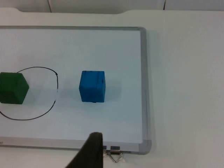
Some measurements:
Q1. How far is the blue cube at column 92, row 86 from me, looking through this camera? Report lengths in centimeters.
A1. Its depth is about 43.0cm.

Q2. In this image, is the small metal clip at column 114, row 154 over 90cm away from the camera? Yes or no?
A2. No

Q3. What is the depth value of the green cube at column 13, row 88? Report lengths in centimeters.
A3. About 44.2cm.

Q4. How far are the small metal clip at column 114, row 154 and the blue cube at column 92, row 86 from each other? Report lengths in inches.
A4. Somewhere around 5.4in.

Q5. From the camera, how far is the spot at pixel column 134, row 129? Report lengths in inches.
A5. Roughly 16.7in.

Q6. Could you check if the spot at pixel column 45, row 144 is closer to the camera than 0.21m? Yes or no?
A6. No

